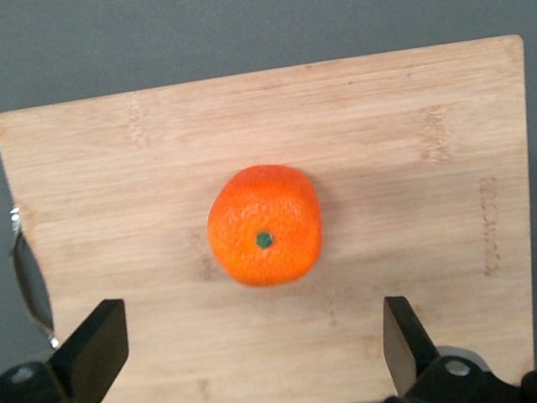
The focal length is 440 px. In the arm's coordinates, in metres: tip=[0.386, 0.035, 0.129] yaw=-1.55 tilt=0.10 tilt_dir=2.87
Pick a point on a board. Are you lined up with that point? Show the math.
Board: pixel (406, 138)
Where the gripper would land: (268, 254)
Error right in the picture ≈ 0.084 m
Error up in the picture ≈ 0.052 m
Picture right, in the arm's axes = (cos(yaw), sin(yaw)) = (cos(-1.55), sin(-1.55)) = (0.021, -1.000)
Picture up, in the arm's axes = (-sin(yaw), cos(yaw)) = (1.000, 0.021)
Move = error right * picture right + error up * picture up = 0.084 * (0.021, -1.000) + 0.052 * (1.000, 0.021) = (0.054, -0.083) m
Target = tip + move = (0.386, 0.035) + (0.054, -0.083) = (0.440, -0.048) m
Length of the move = sqrt(0.054^2 + (-0.083)^2) = 0.099 m
Lined up (within 0.02 m)? 0.099 >= 0.02, so no
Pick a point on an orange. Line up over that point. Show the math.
Orange: pixel (264, 218)
Where the gripper would land: (268, 254)
Error right in the picture ≈ -0.002 m
Error up in the picture ≈ 0.019 m
Picture right, in the arm's axes = (cos(yaw), sin(yaw)) = (cos(-1.55), sin(-1.55)) = (0.021, -1.000)
Picture up, in the arm's axes = (-sin(yaw), cos(yaw)) = (1.000, 0.021)
Move = error right * picture right + error up * picture up = -0.002 * (0.021, -1.000) + 0.019 * (1.000, 0.021) = (0.019, 0.002) m
Target = tip + move = (0.386, 0.035) + (0.019, 0.002) = (0.405, 0.037) m
Length of the move = sqrt(0.019^2 + 0.002^2) = 0.019 m
Lined up before moving (within 0.02 m)? 0.019 < 0.02, so yes
